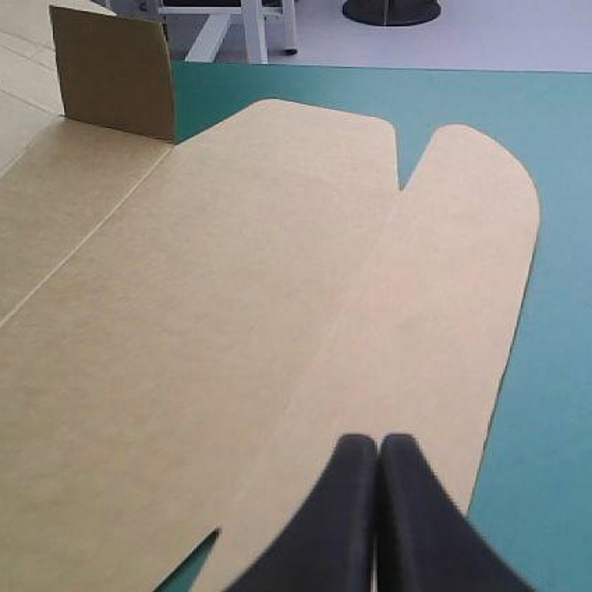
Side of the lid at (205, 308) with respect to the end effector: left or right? Left, that's it.
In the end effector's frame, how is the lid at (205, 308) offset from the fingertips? You'd move 99 mm left, 75 mm down and 277 mm forward.
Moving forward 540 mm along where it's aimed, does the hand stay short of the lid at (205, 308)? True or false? false
